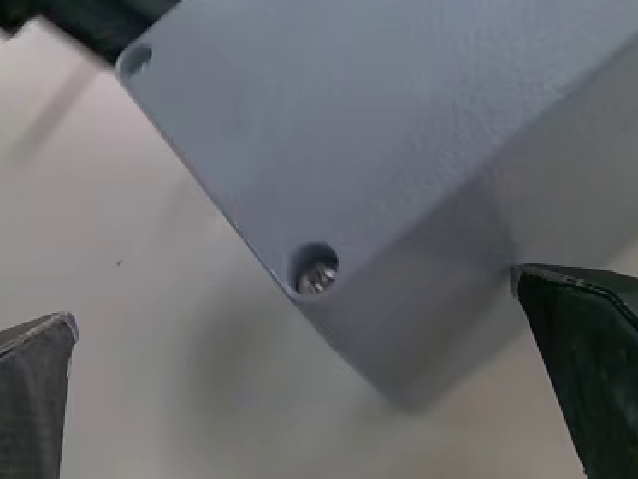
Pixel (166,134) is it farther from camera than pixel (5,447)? Yes.
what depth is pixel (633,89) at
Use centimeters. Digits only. 9.7
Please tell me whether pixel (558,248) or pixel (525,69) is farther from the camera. pixel (558,248)
